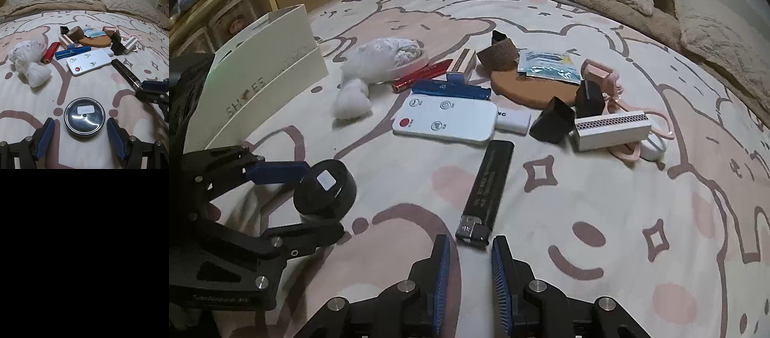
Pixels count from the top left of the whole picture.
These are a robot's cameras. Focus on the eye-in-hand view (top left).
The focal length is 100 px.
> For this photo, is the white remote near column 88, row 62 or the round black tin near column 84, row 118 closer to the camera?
That's the round black tin.
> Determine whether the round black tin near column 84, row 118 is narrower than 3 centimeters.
No
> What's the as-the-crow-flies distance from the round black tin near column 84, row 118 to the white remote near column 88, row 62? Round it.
They're about 11 centimeters apart.
